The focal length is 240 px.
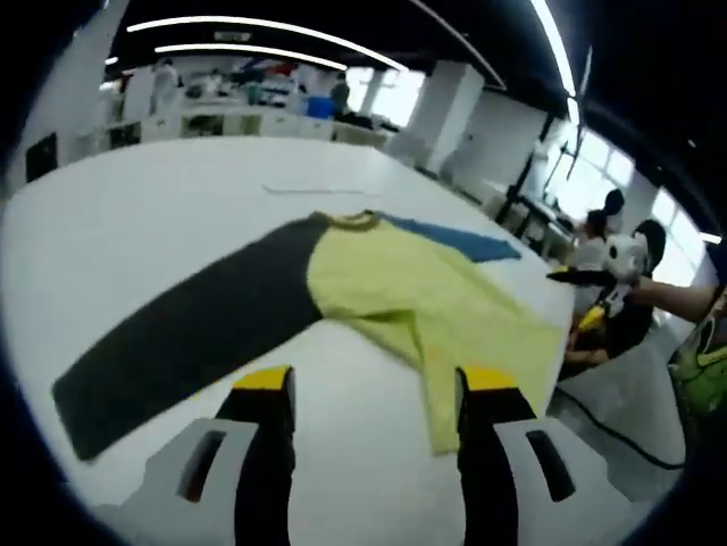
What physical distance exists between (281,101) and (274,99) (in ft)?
0.570

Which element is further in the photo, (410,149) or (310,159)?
(410,149)

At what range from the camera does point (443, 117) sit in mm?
3406

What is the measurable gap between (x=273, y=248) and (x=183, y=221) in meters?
0.163

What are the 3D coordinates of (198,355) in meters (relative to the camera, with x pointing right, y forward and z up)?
(-0.147, 0.153, -0.074)

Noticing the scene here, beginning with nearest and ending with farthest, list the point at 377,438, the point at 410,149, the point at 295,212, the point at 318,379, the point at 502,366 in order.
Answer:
1. the point at 377,438
2. the point at 318,379
3. the point at 502,366
4. the point at 295,212
5. the point at 410,149

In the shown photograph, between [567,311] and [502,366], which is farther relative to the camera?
[567,311]

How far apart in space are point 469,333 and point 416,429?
0.504 ft

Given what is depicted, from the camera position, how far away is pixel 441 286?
13.82 inches

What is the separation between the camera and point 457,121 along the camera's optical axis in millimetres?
3496

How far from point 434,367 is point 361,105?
244.94 inches

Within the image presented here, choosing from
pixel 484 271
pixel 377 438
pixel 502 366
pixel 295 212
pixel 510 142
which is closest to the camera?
pixel 377 438

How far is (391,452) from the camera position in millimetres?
149

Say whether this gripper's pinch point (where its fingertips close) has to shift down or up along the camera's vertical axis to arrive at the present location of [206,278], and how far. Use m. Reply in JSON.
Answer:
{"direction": "up", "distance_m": 0.038}

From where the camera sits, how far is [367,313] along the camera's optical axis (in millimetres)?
255

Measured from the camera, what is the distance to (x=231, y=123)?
9.782 ft

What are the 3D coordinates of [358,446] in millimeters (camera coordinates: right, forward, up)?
(-11, 147, -136)

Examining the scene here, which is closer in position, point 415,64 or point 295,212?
point 295,212

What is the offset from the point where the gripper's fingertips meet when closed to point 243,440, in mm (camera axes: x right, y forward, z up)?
(-36, -74, -1)

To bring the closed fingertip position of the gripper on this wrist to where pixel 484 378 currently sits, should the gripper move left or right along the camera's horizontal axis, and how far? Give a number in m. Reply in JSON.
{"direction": "right", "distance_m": 0.050}

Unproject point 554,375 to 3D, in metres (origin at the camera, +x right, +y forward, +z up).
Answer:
(0.279, 0.265, -0.167)

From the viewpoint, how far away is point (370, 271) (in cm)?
32.5

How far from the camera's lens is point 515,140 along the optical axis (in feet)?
11.476

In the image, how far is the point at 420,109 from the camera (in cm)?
369.2

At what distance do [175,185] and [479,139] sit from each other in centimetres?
496.8

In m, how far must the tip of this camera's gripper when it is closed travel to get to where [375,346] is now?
0.112

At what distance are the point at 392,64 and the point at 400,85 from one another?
0.617 metres
